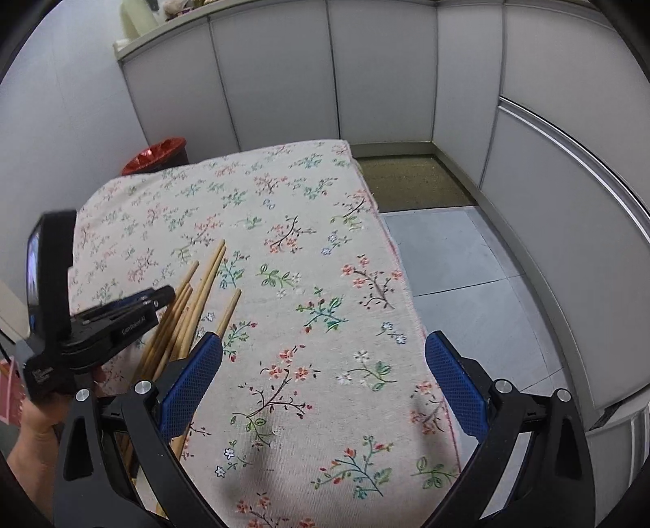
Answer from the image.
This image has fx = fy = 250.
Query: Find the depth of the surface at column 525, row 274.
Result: ~21.7 inches.
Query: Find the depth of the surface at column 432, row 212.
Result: ~29.3 inches.
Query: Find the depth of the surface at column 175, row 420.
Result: ~2.4 inches.
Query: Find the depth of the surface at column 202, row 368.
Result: ~3.5 inches.
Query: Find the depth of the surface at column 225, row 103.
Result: ~28.7 inches.
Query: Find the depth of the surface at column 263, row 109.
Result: ~30.5 inches.
